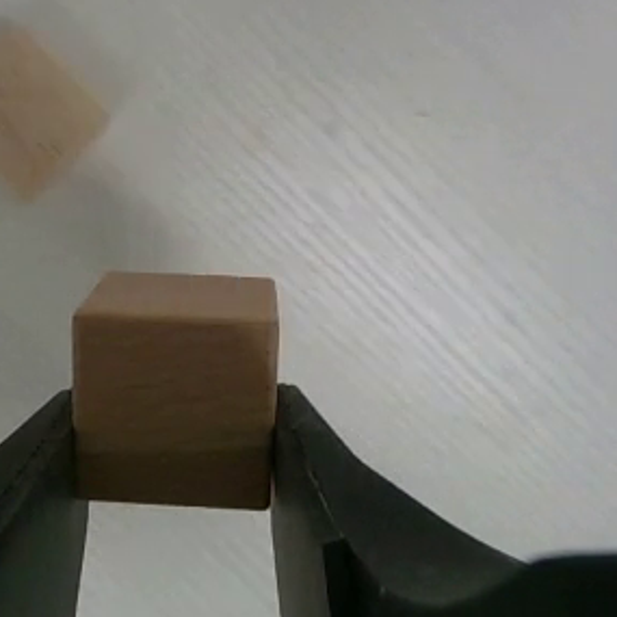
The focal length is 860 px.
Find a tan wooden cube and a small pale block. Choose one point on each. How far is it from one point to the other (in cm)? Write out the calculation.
Tan wooden cube: at (174, 397), depth ≈ 13.0 cm
Small pale block: at (11, 104), depth ≈ 17.4 cm
Difference in the image plane ≈ 6.4 cm
Depth difference = 17.4 − 13.0 = 4.4 cm
Total distance = √(difference in the image plane² + depth difference²) = √(6.4² + 4.4²) = 7.8 cm
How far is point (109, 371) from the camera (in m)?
0.13
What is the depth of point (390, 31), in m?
0.20
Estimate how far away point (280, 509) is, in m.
0.12
